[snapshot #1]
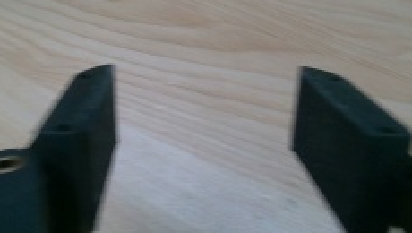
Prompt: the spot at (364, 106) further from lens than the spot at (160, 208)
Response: no

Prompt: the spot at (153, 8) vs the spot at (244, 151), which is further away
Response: the spot at (153, 8)

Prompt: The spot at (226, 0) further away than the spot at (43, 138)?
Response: yes

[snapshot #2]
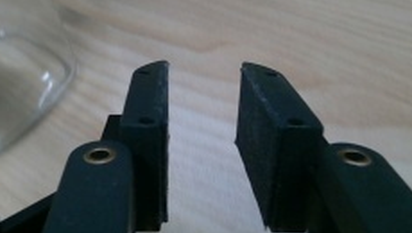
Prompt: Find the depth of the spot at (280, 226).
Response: 8.7 cm

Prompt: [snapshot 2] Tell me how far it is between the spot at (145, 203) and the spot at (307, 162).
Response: 3.3 cm

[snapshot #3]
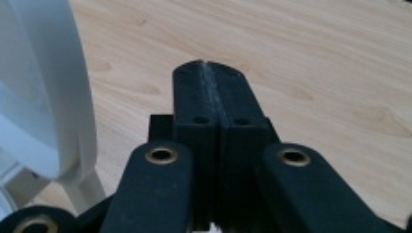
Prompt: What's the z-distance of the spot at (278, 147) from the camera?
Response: 7.9 cm

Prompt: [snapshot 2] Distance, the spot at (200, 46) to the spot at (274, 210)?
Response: 13.3 cm

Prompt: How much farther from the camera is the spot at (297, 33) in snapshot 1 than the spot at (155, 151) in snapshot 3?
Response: 14.7 cm

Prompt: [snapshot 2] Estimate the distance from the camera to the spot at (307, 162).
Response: 8.0 cm

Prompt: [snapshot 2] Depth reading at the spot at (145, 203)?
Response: 8.1 cm

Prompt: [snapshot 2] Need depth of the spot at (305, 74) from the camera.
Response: 19.2 cm

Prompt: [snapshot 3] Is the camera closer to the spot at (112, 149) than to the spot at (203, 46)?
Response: yes

